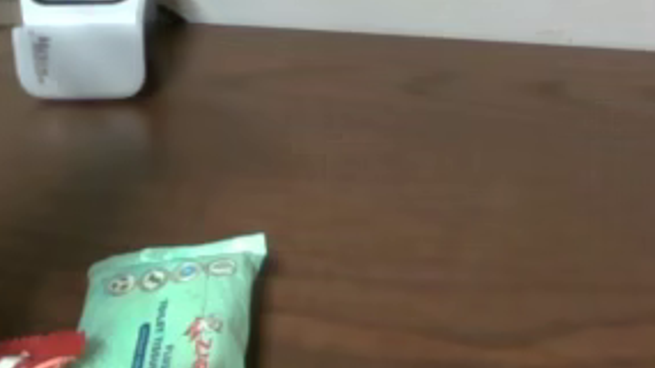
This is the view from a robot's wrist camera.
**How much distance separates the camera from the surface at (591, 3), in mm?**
~583 mm

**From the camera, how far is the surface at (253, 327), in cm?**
~33.9 cm

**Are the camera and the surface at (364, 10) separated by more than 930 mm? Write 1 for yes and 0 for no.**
0

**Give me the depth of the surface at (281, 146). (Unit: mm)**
~467 mm

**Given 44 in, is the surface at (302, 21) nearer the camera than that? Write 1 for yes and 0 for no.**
1

